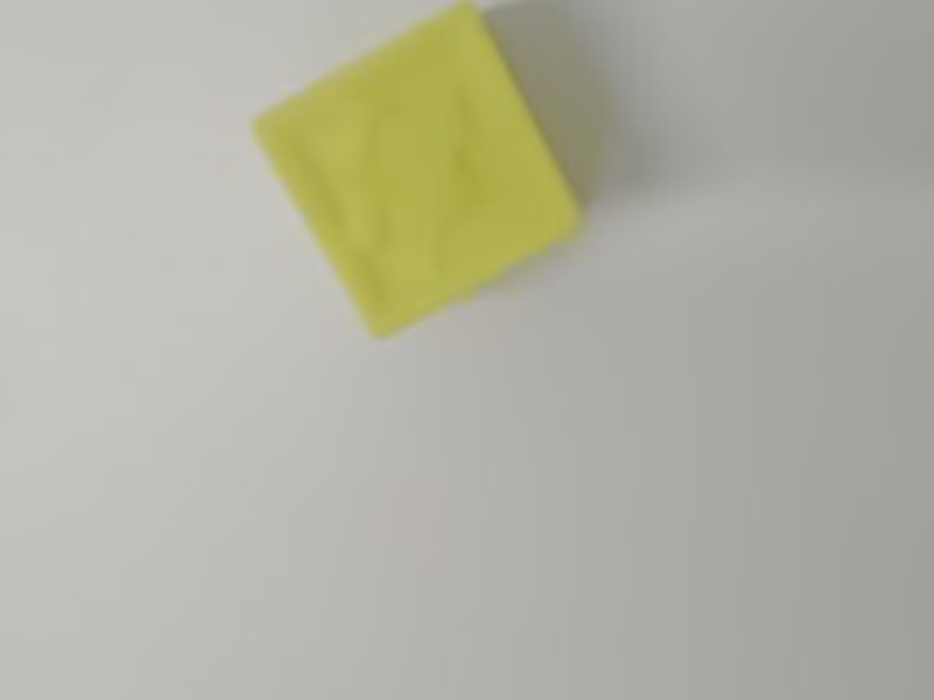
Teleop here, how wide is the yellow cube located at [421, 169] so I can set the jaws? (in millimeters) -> roughly 55 mm
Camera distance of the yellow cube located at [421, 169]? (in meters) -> roughly 0.385 m
